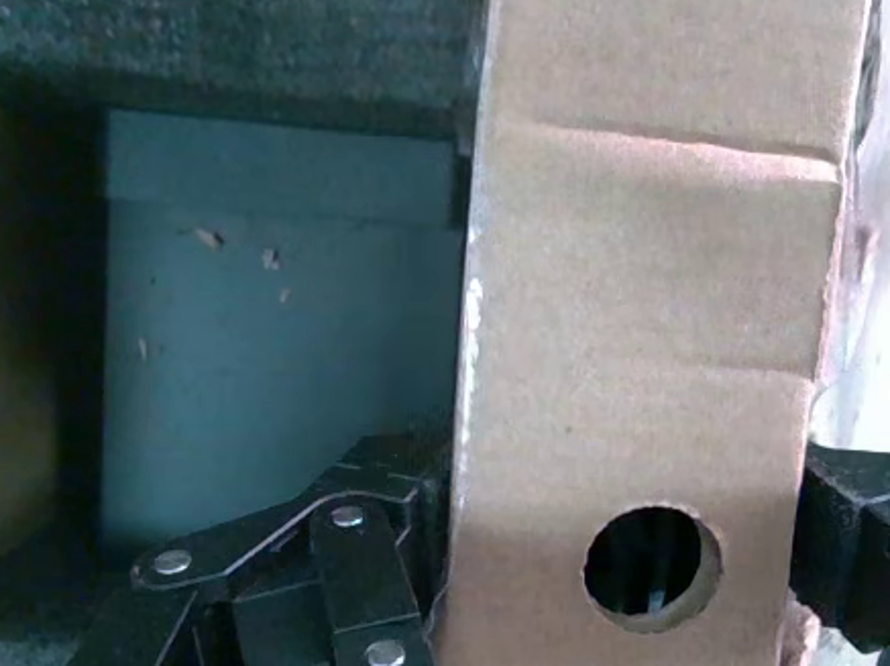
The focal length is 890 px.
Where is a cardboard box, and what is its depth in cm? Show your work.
Pixel: (675, 21)
Opposite edges: (465, 339), (814, 383)
Span in the image = sqrt((814 - 465)^2 + (383 - 339)^2) = 352 px
True span: about 5.0 cm
Depth = focal length * true span / span in the image = 890 * 5.0 / 352 = 12.6 cm
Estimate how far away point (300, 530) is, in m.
0.115
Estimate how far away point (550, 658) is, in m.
0.131
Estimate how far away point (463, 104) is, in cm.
33.2
